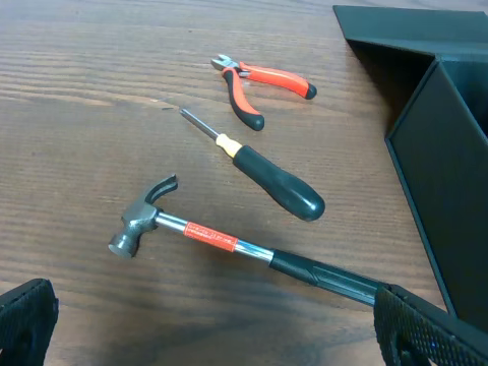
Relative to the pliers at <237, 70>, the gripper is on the left.
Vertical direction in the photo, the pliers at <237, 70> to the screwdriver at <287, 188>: down.
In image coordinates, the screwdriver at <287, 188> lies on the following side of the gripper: right.
